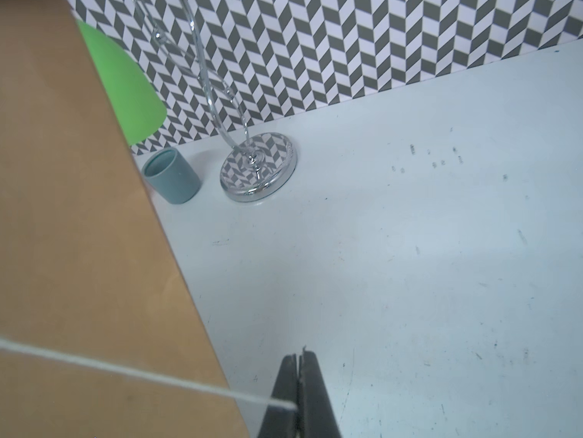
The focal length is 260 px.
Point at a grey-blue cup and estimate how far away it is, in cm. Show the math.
Location: (168, 172)
Endpoints: (153, 155), (191, 197)
Apparent size = √((191 − 153)² + (197 − 155)²) = 57 px
Physical size ≈ 9.8 cm
Distance from the camera = focal length × physical size ÷ apparent size = 260 × 9.8 ÷ 57 = 44.7 cm
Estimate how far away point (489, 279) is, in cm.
25.0
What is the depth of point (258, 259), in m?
0.350
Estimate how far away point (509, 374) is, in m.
0.207
